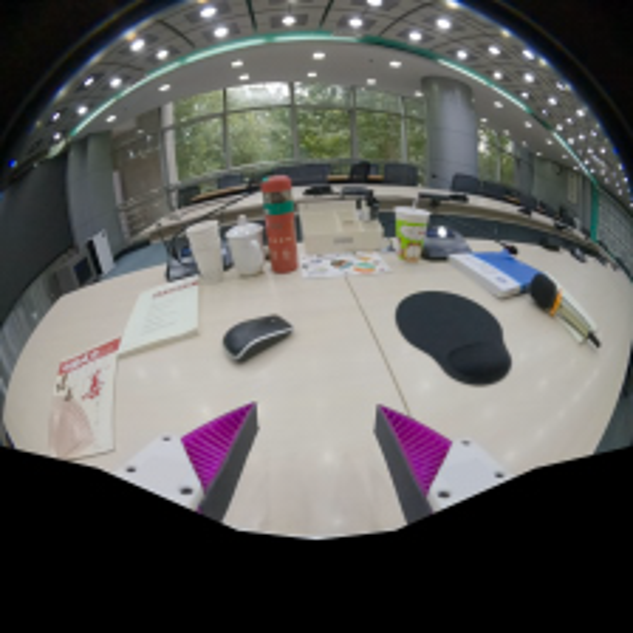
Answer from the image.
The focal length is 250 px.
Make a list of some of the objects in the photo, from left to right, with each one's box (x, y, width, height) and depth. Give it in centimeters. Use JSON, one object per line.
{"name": "red and white booklet", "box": [119, 277, 79, 79], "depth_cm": 44.5}
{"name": "white cup", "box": [187, 220, 36, 63], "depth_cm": 49.3}
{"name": "black computer mouse", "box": [223, 316, 71, 46], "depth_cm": 35.2}
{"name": "white teapot", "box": [226, 215, 40, 62], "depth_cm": 51.8}
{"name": "red bottle", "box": [260, 175, 40, 99], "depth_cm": 54.9}
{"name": "beige storage box", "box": [297, 201, 87, 53], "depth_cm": 67.2}
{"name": "colorful sticker sheet", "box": [302, 252, 88, 28], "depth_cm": 59.5}
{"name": "black mouse pad", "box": [396, 291, 115, 93], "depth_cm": 36.0}
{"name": "green paper cup", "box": [396, 206, 34, 57], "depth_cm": 51.9}

